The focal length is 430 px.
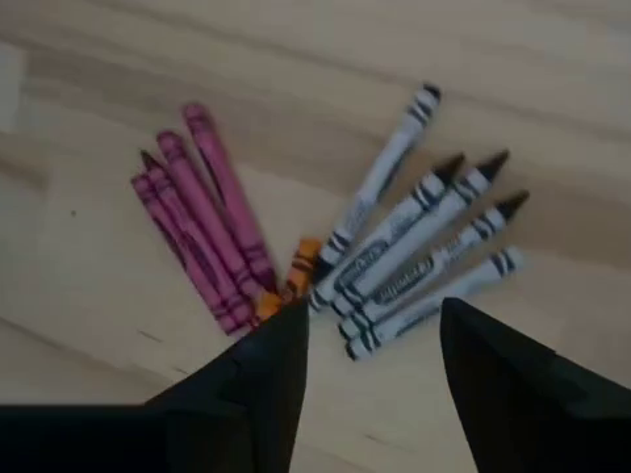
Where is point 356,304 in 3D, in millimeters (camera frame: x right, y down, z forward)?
(17, 28, 179)

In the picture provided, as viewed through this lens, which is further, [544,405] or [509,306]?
[509,306]

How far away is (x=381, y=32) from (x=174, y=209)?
0.12m

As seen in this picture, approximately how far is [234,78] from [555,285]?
16.0 cm

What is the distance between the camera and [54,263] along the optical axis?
221 millimetres

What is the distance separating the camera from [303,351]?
0.297 ft

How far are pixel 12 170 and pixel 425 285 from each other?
0.21 metres

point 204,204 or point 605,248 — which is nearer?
point 605,248

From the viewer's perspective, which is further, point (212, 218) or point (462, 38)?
point (212, 218)

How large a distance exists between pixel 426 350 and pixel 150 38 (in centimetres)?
18.6

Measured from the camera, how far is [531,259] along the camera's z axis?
0.17 metres

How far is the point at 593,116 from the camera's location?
15.7cm

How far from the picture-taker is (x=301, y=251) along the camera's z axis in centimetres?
18.2

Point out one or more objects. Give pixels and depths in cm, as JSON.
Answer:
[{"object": "orange crayon", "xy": [305, 260], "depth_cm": 18.2}]

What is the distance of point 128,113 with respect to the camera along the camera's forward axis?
205mm

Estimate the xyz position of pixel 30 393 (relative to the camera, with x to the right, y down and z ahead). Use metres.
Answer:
(-0.149, 0.082, 0.230)

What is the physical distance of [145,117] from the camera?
20.3 cm

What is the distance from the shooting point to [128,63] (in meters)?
0.20
